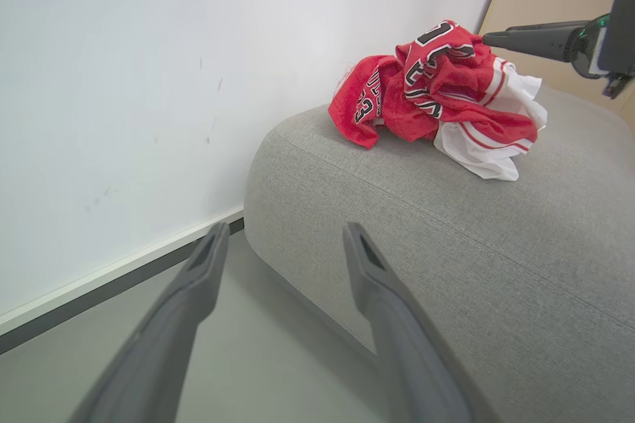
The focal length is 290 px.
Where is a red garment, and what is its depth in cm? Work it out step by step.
Location: (429, 85)
Endpoints: (432, 139), (435, 27)
Span in pixels = sqrt((435 - 432)^2 + (139 - 27)^2) = 112 px
Actual span ≈ 12.5 cm
Distance = focal length * actual span / span in pixels = 290 * 12.5 / 112 = 32.4 cm
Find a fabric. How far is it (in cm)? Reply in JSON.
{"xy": [524, 257], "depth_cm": 27.2}
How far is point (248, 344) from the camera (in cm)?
50.2
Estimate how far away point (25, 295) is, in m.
0.417
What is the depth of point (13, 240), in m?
0.373
